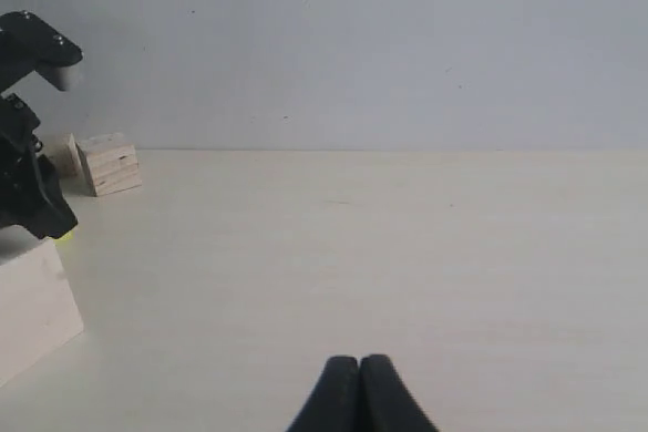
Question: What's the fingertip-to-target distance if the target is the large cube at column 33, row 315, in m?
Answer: 0.330 metres.

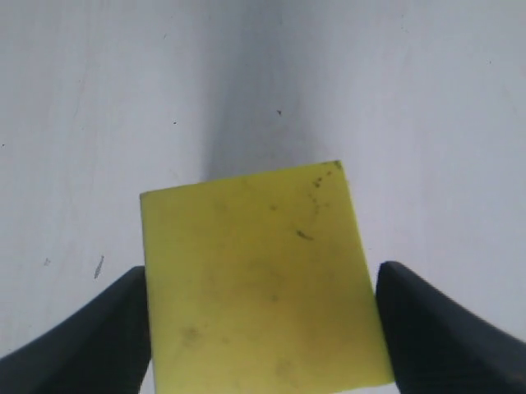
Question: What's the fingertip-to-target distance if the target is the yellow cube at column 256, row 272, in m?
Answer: 0.013 metres.

